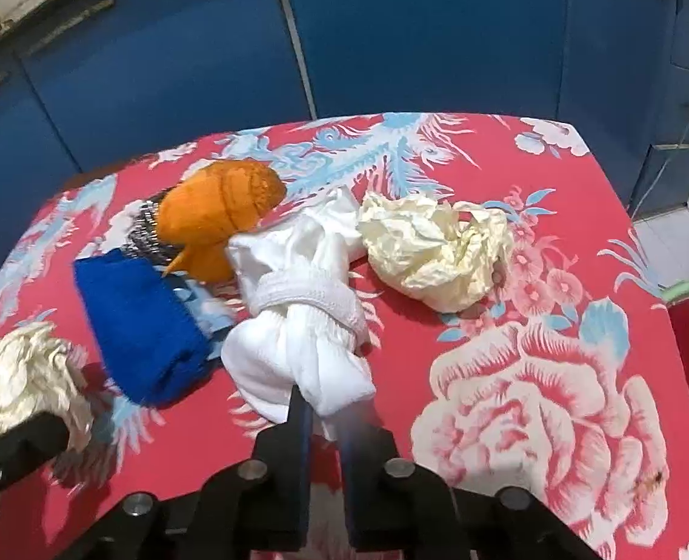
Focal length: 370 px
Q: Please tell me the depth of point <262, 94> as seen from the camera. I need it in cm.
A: ~47.9 centimetres
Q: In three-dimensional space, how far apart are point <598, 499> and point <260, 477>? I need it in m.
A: ~0.123 metres
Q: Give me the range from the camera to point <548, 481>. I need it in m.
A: ~0.107 metres
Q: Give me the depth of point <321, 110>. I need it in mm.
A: ~521 millimetres
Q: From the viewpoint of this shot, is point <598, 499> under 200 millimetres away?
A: Yep
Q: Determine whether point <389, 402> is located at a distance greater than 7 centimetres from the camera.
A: Yep
